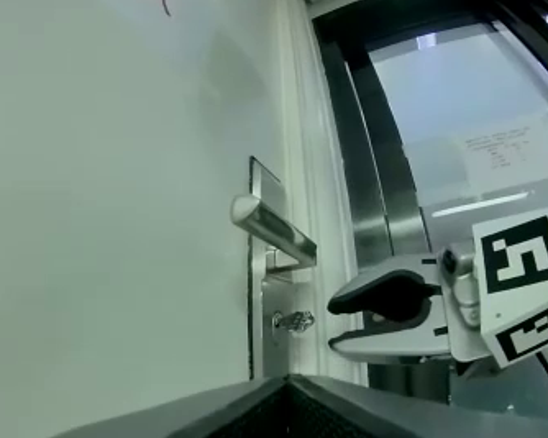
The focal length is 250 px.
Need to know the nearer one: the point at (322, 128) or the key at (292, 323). The closer one is the key at (292, 323).
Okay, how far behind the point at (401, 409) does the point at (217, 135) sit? My estimate is 0.199 m.
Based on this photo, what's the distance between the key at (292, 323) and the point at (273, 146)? Just about 0.256 m.
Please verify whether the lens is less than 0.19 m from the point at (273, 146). No
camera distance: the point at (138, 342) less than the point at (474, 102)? Yes
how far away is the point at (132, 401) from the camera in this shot 0.111 m or so.
